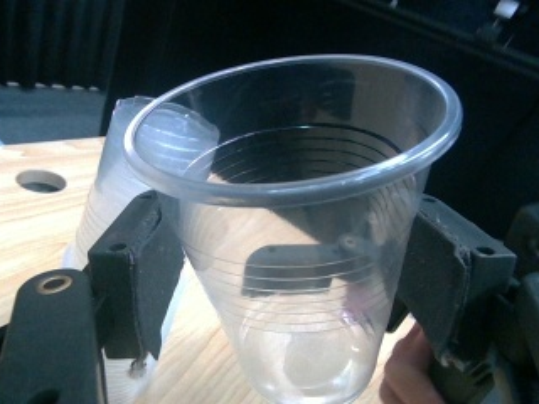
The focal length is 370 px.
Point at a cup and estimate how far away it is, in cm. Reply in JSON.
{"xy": [290, 204], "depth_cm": 6.5}
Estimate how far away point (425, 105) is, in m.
0.087
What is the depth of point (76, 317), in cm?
6.3
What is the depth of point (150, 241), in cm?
8.4
